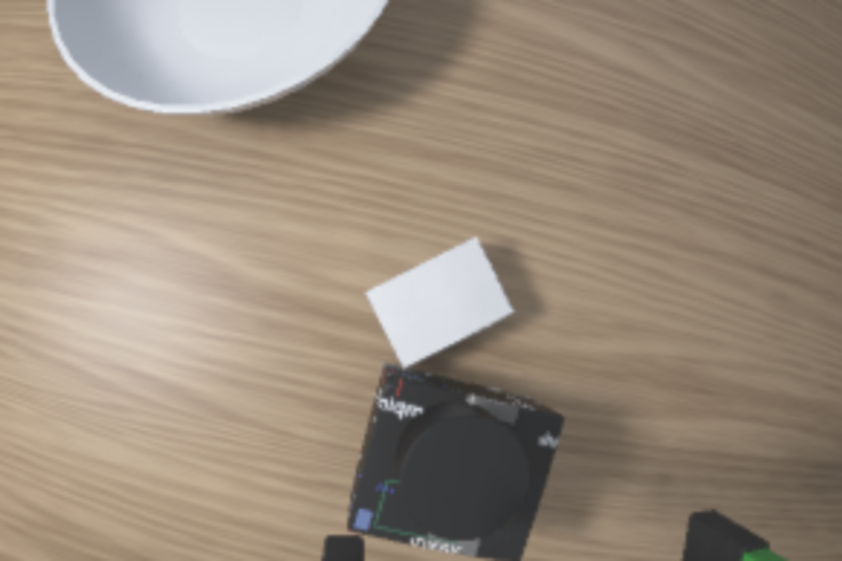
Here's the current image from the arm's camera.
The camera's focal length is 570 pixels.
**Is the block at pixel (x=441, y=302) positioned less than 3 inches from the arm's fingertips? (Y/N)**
N.

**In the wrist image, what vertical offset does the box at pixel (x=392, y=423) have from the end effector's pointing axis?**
0.7 inches up.

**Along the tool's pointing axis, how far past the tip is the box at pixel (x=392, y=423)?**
3.5 inches.

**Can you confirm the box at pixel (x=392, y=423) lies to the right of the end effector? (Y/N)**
N.

